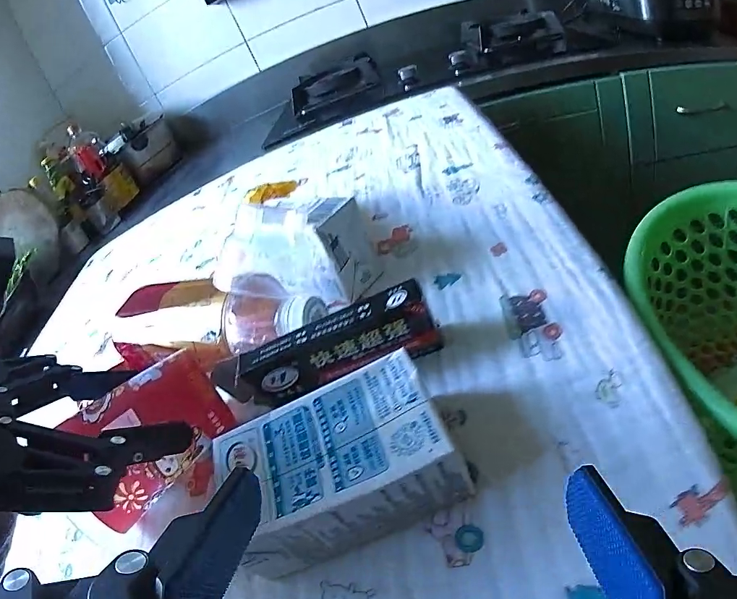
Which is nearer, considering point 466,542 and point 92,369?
point 466,542

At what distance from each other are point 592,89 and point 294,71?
2.651ft

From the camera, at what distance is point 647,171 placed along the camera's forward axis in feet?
2.558

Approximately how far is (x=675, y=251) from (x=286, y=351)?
0.303 meters

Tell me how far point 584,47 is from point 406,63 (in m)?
0.449

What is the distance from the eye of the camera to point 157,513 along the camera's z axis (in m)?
0.232

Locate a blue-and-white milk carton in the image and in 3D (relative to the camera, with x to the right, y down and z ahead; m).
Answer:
[338, 440], at (-0.013, 0.058, 0.179)

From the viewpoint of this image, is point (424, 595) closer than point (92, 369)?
Yes

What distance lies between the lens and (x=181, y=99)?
1.171 m

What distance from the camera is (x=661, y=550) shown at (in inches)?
2.45

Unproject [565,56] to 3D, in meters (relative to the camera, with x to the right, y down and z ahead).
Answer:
(0.356, -0.477, 0.695)

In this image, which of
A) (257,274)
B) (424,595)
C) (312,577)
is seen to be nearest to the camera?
(424,595)

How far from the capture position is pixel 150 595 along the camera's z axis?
60mm

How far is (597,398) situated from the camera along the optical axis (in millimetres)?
183

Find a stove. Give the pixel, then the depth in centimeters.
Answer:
(338, 77), 91.5 centimeters

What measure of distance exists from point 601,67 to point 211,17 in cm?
100.6

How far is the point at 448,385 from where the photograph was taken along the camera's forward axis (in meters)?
0.224

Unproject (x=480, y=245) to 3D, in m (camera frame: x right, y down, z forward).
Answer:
(0.078, -0.039, 0.303)

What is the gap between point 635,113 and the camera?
2.309ft
